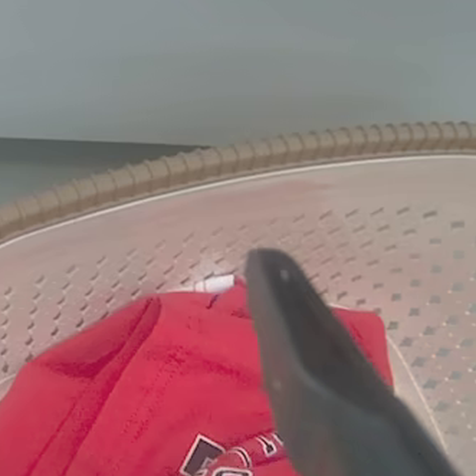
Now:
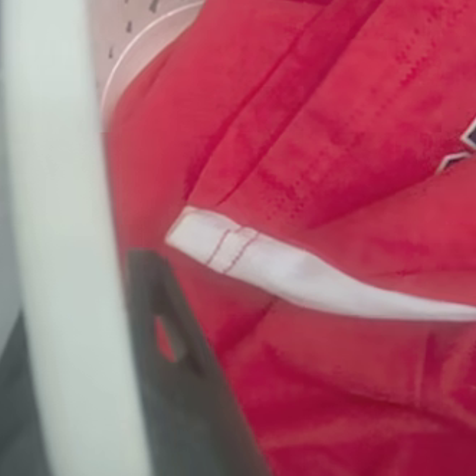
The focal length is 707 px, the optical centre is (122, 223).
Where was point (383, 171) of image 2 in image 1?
out of view
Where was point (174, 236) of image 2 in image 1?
out of view
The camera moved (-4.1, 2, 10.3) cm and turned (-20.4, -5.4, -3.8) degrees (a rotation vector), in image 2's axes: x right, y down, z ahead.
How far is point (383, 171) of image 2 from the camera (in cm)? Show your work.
Same point in image 1: out of view, so can't triangulate
Depth: about 17.9 cm
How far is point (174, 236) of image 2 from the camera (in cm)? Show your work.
Same point in image 1: out of view, so can't triangulate
Depth: about 17.4 cm
